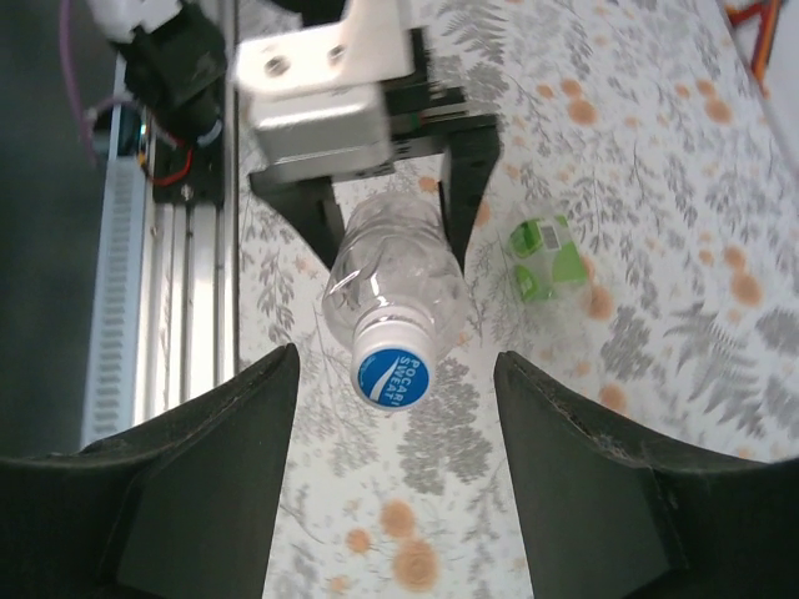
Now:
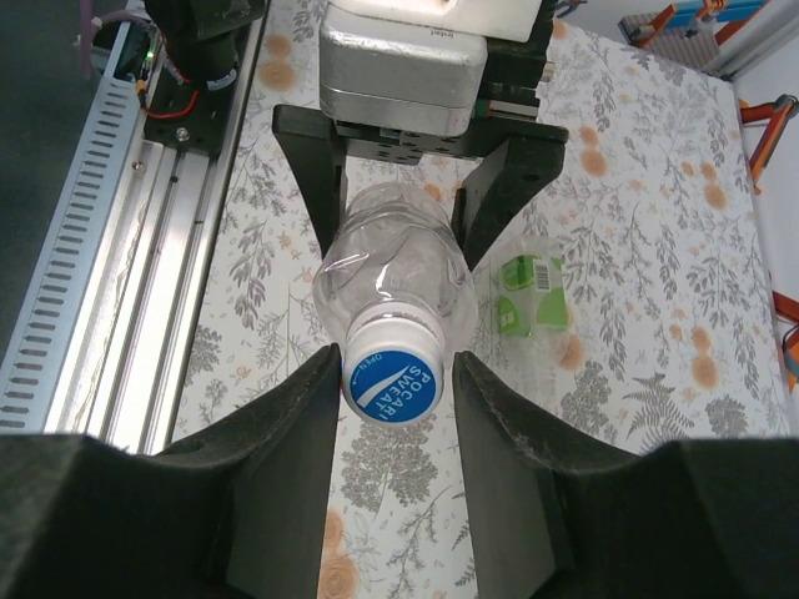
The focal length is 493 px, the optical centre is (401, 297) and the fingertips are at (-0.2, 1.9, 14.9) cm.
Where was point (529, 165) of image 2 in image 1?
[471, 154]
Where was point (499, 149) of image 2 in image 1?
[447, 146]
